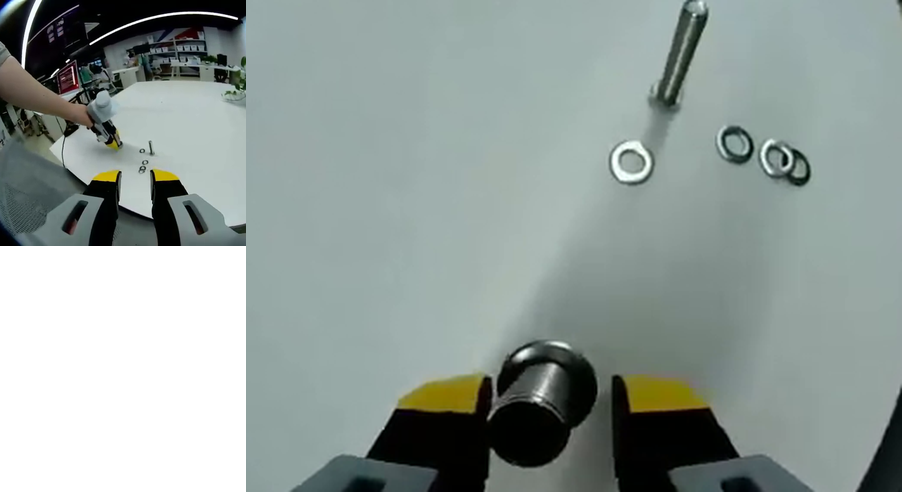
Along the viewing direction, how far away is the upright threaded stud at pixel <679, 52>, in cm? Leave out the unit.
11.9
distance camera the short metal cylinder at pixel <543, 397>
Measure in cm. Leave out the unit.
8.0
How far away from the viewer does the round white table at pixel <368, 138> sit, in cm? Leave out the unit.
16.1
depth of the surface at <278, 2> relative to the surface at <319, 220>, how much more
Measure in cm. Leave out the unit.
3.4
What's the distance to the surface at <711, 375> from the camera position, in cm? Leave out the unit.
14.2
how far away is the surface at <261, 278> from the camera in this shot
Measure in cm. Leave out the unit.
14.9
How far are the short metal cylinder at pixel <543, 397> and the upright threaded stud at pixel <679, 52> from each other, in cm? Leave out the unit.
12.3
